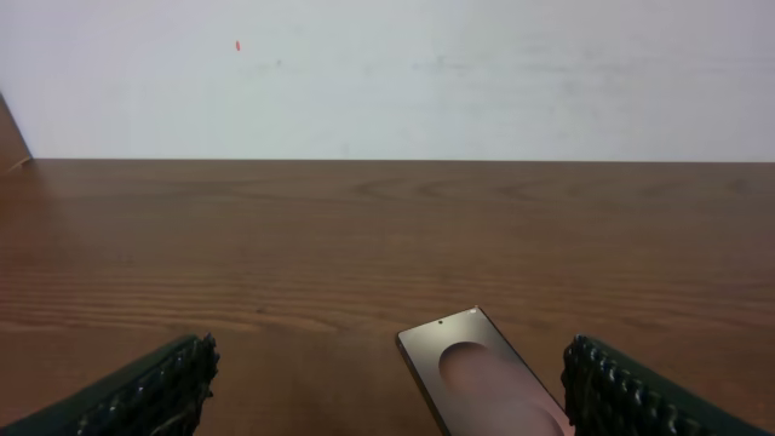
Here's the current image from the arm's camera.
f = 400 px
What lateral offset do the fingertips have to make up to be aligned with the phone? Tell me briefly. Approximately 0.065 meters to the right.
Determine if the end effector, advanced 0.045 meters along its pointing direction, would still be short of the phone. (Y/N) Y
